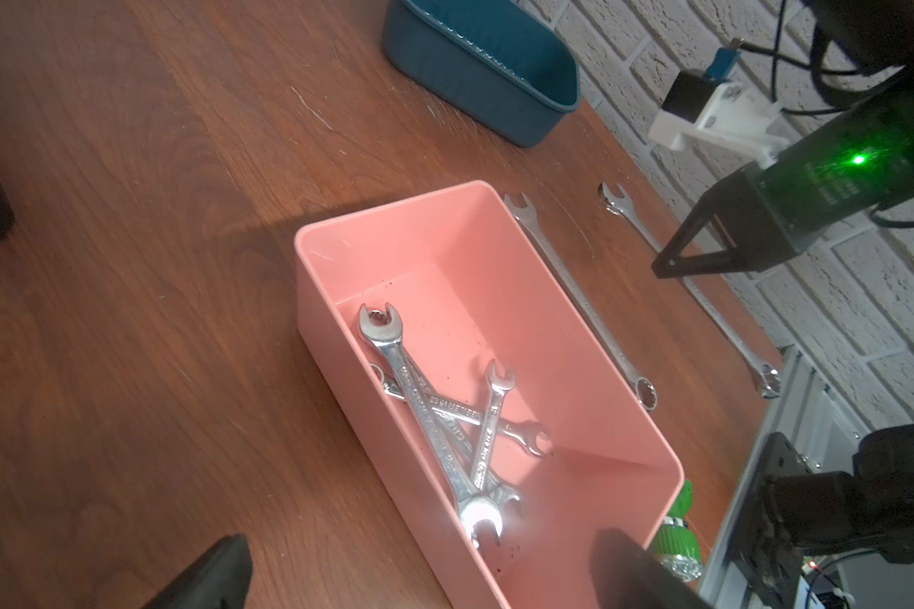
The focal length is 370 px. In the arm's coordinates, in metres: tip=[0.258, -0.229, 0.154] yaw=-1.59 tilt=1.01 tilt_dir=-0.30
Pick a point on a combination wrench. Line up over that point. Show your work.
Combination wrench: at (474, 505)
Going straight down, the gripper lands at: (329, 537)
Error right in the picture ≈ 0.092 m
Error up in the picture ≈ 0.017 m
Picture right, in the arm's axes = (cos(yaw), sin(yaw)) = (cos(-1.59), sin(-1.59)) = (-0.019, -1.000)
Picture up, in the arm's axes = (-sin(yaw), cos(yaw)) = (1.000, -0.019)
Move = error right × picture right + error up × picture up = 0.092 × (-0.019, -1.000) + 0.017 × (1.000, -0.019) = (0.015, -0.092) m
Target = tip + move = (0.258, -0.229) + (0.015, -0.092) = (0.273, -0.321) m
Distance to move = √(0.015² + (-0.092)²) = 0.093 m
Lined up before moving (within 0.02 m)? 0.093 ≥ 0.02, so no
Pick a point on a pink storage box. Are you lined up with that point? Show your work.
Pink storage box: at (438, 253)
Going straight down, the gripper lands at: (329, 537)
Error right in the picture ≈ 0.066 m
Error up in the picture ≈ 0.201 m
Picture right, in the arm's axes = (cos(yaw), sin(yaw)) = (cos(-1.59), sin(-1.59)) = (-0.019, -1.000)
Picture up, in the arm's axes = (-sin(yaw), cos(yaw)) = (1.000, -0.019)
Move = error right × picture right + error up × picture up = 0.066 × (-0.019, -1.000) + 0.201 × (1.000, -0.019) = (0.200, -0.070) m
Target = tip + move = (0.258, -0.229) + (0.200, -0.070) = (0.458, -0.299) m
Distance to move = √(0.200² + (-0.070)²) = 0.212 m
Lined up (within 0.02 m)? 0.212 ≥ 0.02, so no
